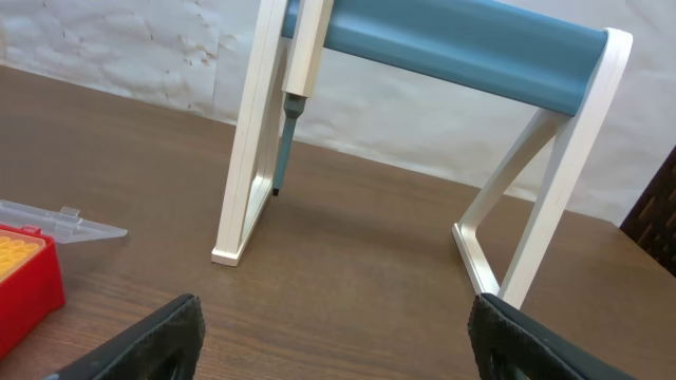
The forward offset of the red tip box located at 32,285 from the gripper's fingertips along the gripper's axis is 3.7 inches.
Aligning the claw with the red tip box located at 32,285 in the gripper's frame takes 8.0 inches left and 3.5 inches down.
